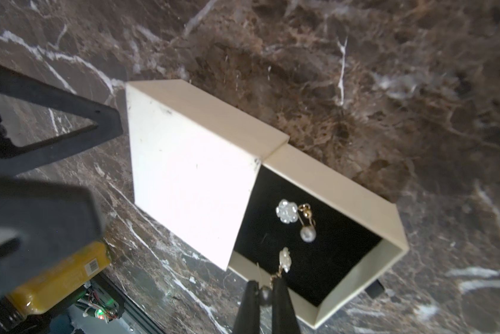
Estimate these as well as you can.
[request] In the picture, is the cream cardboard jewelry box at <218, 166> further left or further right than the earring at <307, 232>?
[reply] left
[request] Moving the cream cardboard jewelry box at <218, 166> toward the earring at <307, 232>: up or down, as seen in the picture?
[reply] down
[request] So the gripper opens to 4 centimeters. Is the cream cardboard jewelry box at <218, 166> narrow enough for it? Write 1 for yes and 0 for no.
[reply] 0
